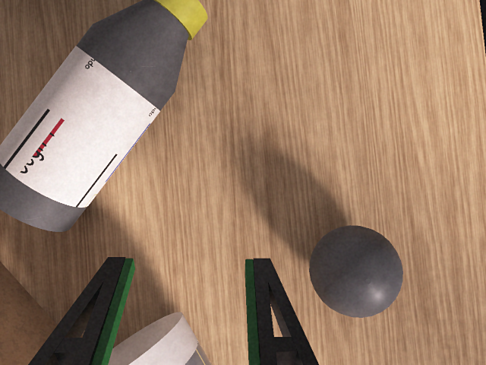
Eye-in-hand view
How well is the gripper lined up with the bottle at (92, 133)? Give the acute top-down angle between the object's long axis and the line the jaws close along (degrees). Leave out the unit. 53
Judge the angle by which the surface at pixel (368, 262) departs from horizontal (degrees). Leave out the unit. 23
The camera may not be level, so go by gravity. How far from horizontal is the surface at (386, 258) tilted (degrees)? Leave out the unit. 38
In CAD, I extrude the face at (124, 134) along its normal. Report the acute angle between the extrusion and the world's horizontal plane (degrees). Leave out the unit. 22
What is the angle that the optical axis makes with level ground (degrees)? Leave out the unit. 87
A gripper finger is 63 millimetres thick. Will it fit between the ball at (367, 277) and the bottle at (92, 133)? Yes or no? Yes.
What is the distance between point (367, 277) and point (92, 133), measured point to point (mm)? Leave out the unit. 134
